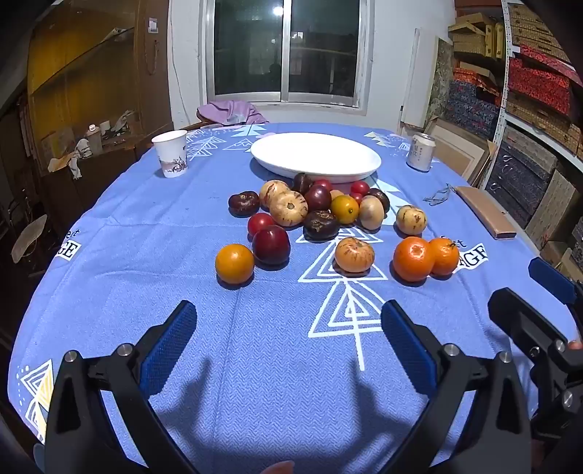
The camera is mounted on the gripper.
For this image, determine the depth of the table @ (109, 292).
0.182m
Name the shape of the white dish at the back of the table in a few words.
Oval
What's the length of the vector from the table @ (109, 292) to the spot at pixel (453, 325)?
0.359m
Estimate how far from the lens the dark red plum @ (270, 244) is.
0.212m
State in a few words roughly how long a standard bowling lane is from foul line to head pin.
About 18 metres (60 feet)
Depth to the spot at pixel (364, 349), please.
0.155m
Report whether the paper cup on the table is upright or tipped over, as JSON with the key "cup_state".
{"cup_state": "upright"}
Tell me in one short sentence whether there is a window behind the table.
Yes, there is a window behind the table.
